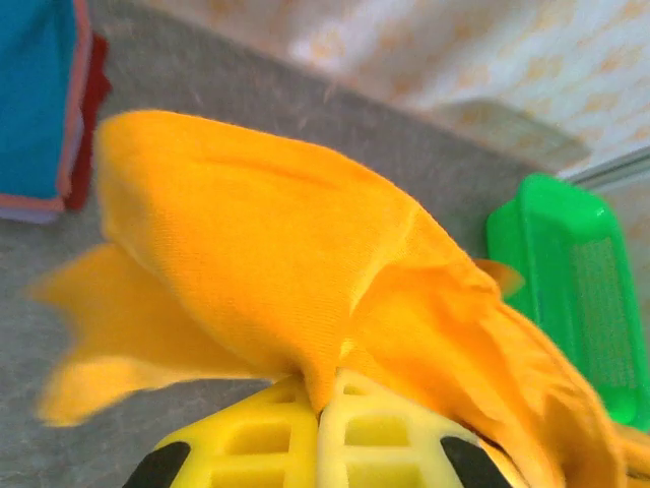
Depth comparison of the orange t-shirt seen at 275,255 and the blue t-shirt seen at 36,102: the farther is the blue t-shirt.
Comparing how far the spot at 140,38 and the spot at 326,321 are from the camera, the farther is the spot at 140,38.
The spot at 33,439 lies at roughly 0.33 metres from the camera.
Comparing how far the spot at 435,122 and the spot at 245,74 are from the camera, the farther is the spot at 435,122.
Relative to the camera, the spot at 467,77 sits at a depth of 0.58 metres.
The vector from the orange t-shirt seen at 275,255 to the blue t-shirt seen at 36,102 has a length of 0.29 metres.
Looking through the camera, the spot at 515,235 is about 0.58 metres away.
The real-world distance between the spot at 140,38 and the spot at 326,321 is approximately 0.50 metres.
